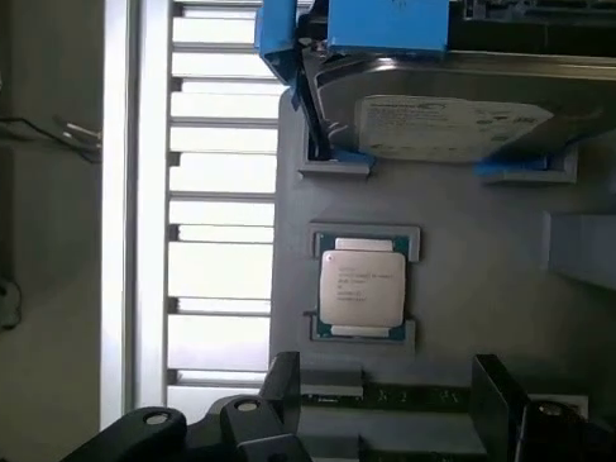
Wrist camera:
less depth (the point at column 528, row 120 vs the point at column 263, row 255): point at column 528, row 120
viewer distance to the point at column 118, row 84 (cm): 27.3
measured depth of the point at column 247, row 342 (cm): 27.4
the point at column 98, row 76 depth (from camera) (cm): 108.4
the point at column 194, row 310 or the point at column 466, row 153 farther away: point at column 194, row 310
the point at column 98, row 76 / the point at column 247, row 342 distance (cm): 98.9
